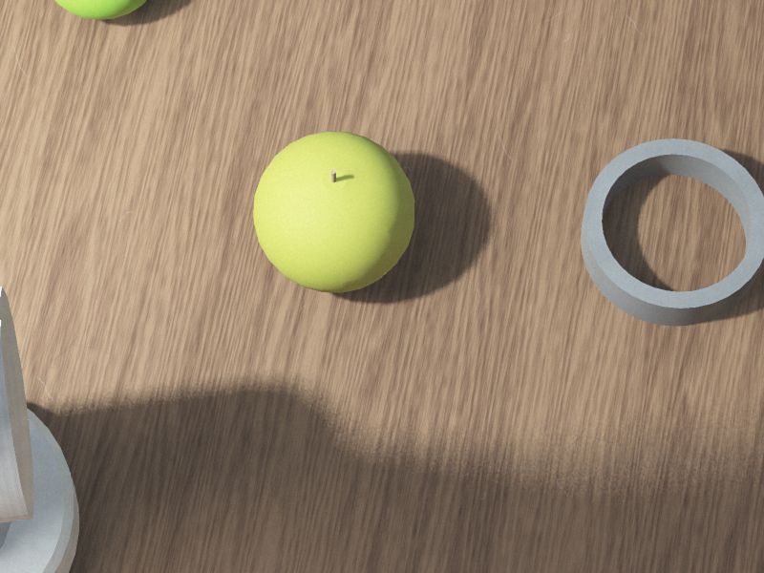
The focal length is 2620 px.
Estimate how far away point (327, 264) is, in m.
1.278
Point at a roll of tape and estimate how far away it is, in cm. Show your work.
Pixel: (689, 165)
Edges: (672, 138), (672, 325)
Span in the image = 325 - 138 = 187 px
Real span: about 9.7 cm
Distance from the camera = focal length * real span / span in the image = 2620 * 9.7 / 187 = 135.9 cm
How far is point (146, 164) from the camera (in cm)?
135.8
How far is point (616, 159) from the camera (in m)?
1.335
